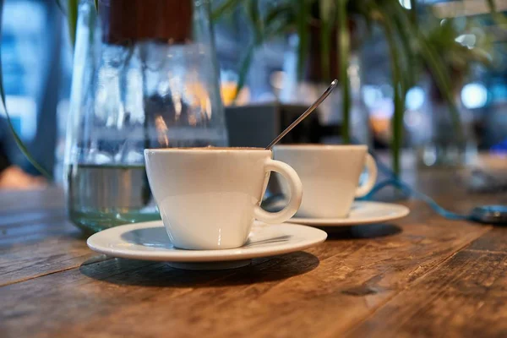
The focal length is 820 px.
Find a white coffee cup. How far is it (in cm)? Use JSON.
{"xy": [215, 193], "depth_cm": 50.0}
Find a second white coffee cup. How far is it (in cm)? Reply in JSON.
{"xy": [328, 177], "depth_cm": 62.8}
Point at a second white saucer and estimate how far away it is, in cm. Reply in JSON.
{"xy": [359, 215], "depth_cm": 66.2}
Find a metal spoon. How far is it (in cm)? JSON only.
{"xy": [304, 114], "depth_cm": 53.4}
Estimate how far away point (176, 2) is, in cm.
62.2
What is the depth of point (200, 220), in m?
0.51
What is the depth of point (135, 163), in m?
0.61
